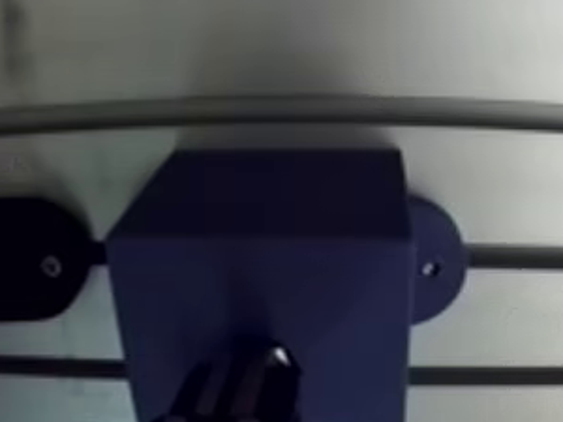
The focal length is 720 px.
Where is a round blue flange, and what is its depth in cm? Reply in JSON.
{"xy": [434, 231], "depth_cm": 23.0}
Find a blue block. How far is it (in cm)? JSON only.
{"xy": [259, 244], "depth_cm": 16.7}
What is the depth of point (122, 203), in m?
0.234
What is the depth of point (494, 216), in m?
0.237
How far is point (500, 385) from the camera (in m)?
0.273
